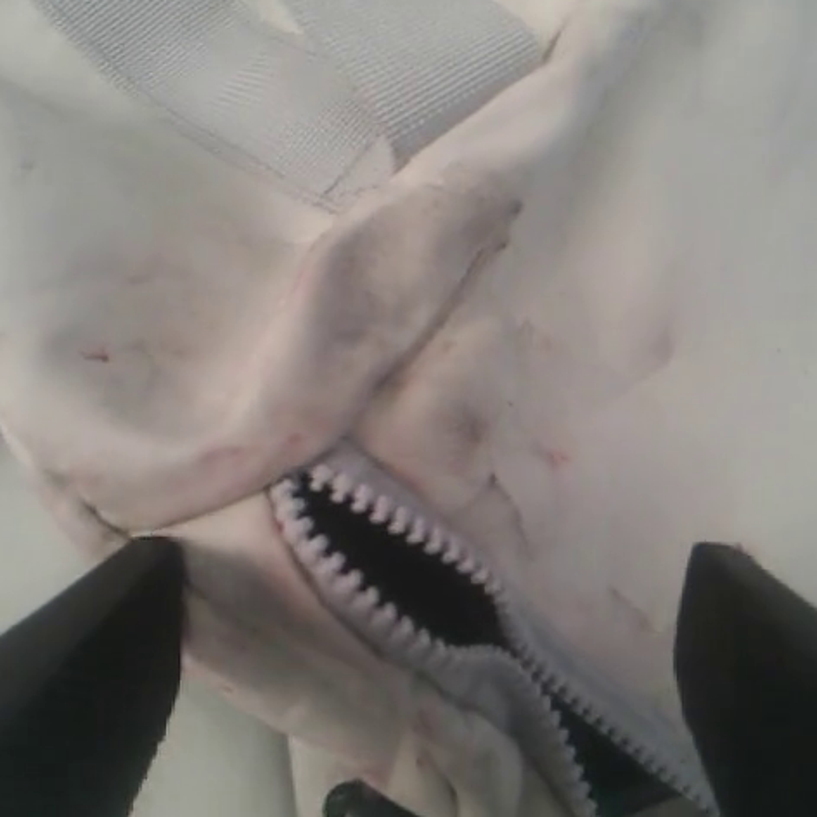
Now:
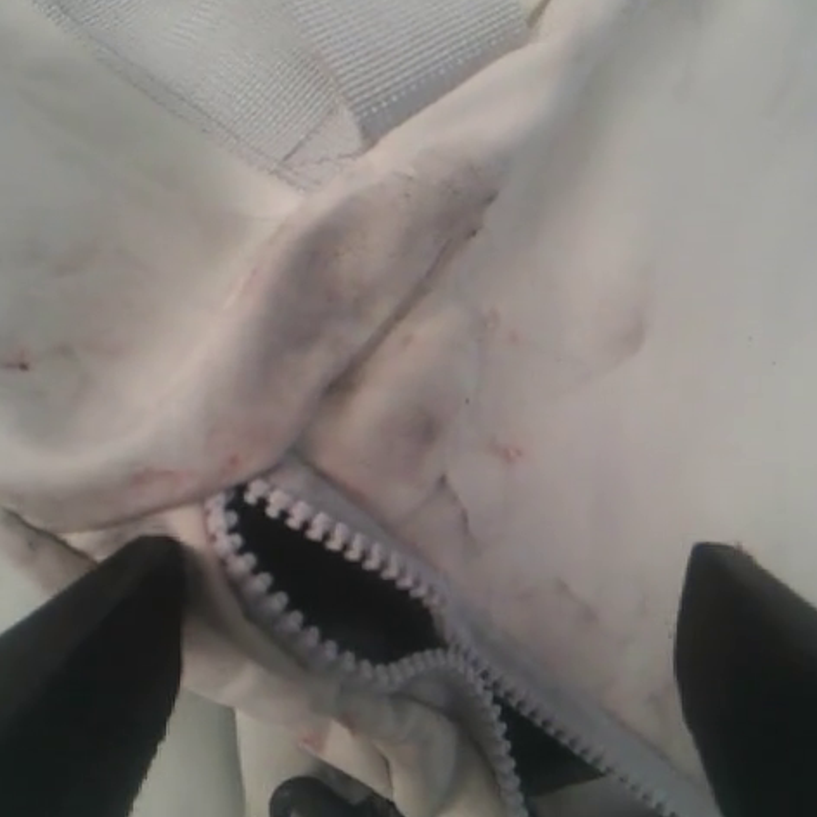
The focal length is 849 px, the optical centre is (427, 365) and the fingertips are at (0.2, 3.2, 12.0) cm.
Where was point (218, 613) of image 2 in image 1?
[288, 607]
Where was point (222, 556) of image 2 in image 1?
[291, 542]
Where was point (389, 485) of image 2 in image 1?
[442, 478]
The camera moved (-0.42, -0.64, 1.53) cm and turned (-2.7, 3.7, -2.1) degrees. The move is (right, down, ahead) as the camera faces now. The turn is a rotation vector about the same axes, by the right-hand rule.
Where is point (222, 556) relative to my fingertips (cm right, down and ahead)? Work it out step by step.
Same point in image 1: (291, 542)
Lens distortion: small
Without the rotation = (291, 542) rotated by (2.7, -3.7, 2.1) degrees = (230, 496)
Disparity in y = 496 - 556 = -60 px
Pixels from centre = 496 - 365 = 131 px
Depth = (focal length * move down - pixels from centre * move ahead) / disparity = (849 * (-0.64) - 131 * 1.53) / (-60) = (-543.36 - 200.43) / (-60) = -743.79 / (-60) = 12.4 cm
Right of the camera = (x - centre x) * depth / focal length = (222 - 427) * 12.4 / 849 = -3.0 cm
Down from the camera = (y - centre y) * depth / focal length = (556 - 365) * 12.4 / 849 = 2.8 cm
From the fingertips = (right, down, depth) - fingertips = (-3.0, 2.8, 12.4) - (0.2, 3.2, 12.0) = (-3.2, -0.4, 0.4) cm
Is that point where the fingertips would close? maybe
